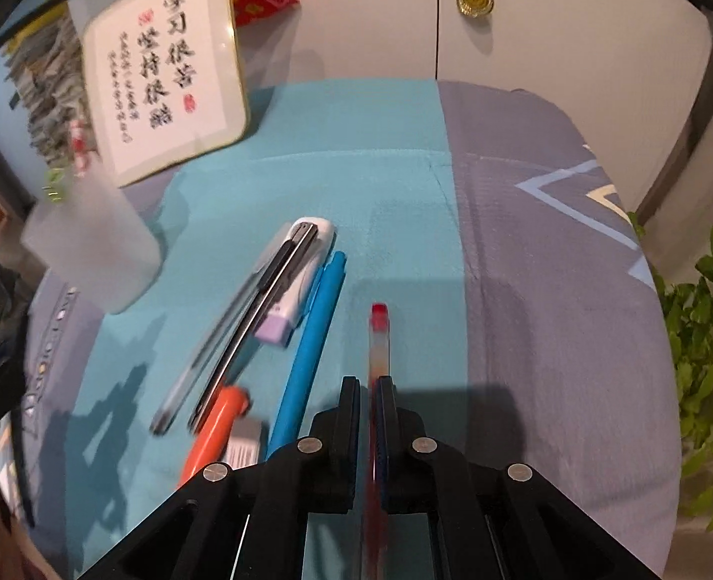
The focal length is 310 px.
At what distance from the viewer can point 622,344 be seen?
0.12 metres

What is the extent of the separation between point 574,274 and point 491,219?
0.06 metres

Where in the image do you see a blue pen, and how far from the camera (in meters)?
[312, 333], 0.144 meters

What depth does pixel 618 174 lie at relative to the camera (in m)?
0.45

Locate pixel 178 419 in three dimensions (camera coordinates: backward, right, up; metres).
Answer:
(-0.133, -0.095, -0.067)

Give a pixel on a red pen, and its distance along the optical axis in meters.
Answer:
[378,333], 0.148 meters

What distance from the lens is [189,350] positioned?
0.505ft

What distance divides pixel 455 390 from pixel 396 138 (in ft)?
0.66

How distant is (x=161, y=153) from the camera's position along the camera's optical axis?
9.87 inches

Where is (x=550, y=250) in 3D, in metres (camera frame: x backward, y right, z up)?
(-0.162, 0.119, 0.026)

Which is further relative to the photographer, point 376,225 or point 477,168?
point 477,168

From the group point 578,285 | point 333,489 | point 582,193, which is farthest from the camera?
point 582,193

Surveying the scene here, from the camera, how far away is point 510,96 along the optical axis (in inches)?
11.11

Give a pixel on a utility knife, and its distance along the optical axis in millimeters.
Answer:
(267, 303), 143 millimeters

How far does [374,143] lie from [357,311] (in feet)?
0.49

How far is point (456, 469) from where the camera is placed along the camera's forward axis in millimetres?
65

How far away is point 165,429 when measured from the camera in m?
0.13

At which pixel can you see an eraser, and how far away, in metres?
[244, 447], 0.116 metres

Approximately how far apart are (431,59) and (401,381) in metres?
0.53

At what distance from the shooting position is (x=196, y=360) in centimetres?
15.0

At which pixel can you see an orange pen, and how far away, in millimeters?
(216, 430), 120 millimeters

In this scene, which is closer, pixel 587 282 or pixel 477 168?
pixel 587 282
